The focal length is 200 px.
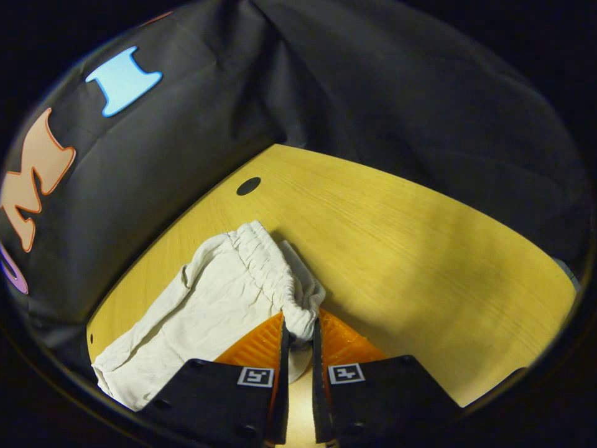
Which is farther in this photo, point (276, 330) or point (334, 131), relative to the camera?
point (334, 131)

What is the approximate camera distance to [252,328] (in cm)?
14.5

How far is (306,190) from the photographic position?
0.920 ft

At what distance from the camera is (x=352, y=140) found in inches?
23.85

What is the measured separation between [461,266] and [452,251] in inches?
0.68

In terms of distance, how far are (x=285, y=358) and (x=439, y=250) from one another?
0.15 metres

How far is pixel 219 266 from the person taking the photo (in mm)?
214

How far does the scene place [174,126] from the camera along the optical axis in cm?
34.7

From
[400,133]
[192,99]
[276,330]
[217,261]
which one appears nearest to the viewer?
[276,330]

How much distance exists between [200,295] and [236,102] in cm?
49.7

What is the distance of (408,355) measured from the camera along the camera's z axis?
59 mm

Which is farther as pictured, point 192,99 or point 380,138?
point 380,138

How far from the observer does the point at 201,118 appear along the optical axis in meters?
0.38

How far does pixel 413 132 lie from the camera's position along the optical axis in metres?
0.45

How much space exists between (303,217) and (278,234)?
0.123ft

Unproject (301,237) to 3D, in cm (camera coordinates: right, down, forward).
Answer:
(0.3, 1.7, 21.9)

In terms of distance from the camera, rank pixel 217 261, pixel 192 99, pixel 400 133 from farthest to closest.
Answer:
pixel 400 133
pixel 192 99
pixel 217 261

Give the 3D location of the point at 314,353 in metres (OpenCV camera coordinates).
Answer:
(0.008, 0.073, 0.080)

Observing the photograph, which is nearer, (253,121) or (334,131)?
(253,121)

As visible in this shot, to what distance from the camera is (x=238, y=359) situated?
70 mm

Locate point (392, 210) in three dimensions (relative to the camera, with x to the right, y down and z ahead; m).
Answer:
(0.099, -0.017, 0.192)

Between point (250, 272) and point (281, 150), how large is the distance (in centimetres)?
36.9
